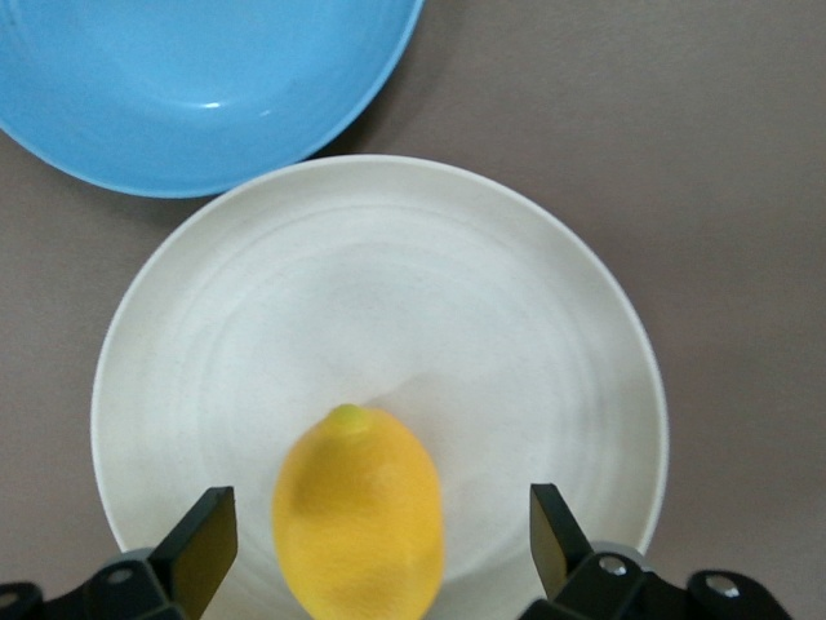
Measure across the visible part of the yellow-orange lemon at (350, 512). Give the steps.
Physical span: about 6.4 cm
Edges: (271, 512), (442, 512)
Span in pixels = 442 - 271 = 171 px
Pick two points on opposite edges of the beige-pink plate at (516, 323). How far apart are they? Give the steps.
Physical span: about 22.0 cm
Edges: (93, 387), (662, 387)
Span in pixels = 662 - 93 = 569 px
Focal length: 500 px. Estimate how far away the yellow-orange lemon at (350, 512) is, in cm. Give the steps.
Distance from the camera = focal length * physical span / span in pixels = 500 * 6.4 / 171 = 18.7 cm
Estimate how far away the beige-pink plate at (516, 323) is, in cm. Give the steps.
Distance from the camera = focal length * physical span / span in pixels = 500 * 22.0 / 569 = 19.3 cm
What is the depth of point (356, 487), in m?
0.174
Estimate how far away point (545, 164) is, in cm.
21.1
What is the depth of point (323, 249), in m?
0.209
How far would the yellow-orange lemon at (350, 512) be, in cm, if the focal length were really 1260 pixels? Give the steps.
Distance from the camera = focal length * physical span / span in pixels = 1260 * 6.4 / 171 = 47.2 cm
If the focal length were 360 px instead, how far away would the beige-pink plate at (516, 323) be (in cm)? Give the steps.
Distance from the camera = focal length * physical span / span in pixels = 360 * 22.0 / 569 = 13.9 cm
